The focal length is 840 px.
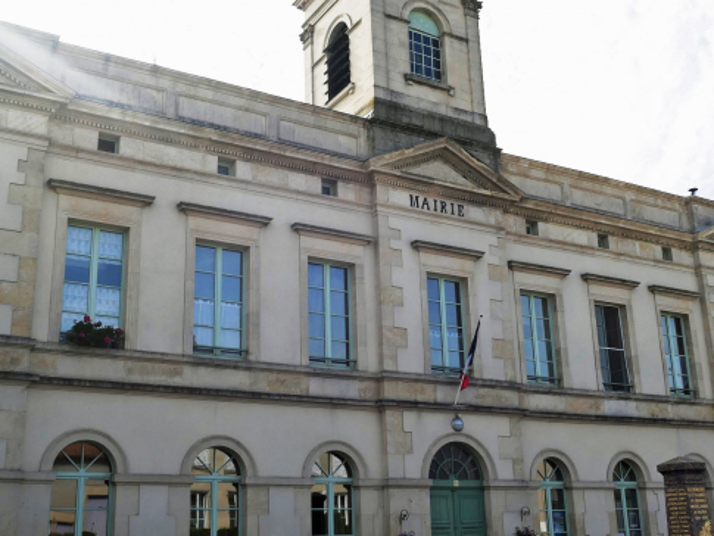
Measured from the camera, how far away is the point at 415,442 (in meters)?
15.3

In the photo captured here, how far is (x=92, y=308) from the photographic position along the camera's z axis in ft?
43.1

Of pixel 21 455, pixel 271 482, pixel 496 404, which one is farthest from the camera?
pixel 496 404

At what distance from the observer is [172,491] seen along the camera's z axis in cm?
1289

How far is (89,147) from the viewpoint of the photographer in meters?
13.6

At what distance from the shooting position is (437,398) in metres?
15.9

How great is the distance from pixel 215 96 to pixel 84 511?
24.8 ft

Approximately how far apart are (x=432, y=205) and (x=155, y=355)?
263 inches

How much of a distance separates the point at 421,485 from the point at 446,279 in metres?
4.21

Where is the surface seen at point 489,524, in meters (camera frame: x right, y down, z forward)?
(2.48, 4.82, 15.82)

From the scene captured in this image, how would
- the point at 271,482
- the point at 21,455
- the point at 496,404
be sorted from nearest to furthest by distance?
the point at 21,455
the point at 271,482
the point at 496,404

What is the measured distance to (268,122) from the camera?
620 inches

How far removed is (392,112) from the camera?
1754cm

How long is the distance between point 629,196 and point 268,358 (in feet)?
36.1

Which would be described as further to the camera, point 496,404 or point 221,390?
point 496,404

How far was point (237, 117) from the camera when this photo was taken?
15.4 m

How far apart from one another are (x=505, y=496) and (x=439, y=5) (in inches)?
427

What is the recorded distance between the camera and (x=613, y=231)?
793 inches

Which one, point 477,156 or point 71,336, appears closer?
point 71,336

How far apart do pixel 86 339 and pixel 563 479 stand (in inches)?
405

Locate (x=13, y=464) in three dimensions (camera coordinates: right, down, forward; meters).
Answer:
(-4.83, 2.77, 11.54)

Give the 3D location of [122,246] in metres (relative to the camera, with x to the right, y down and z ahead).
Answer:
(-3.87, -0.36, 13.73)

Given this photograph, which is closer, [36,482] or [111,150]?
[36,482]
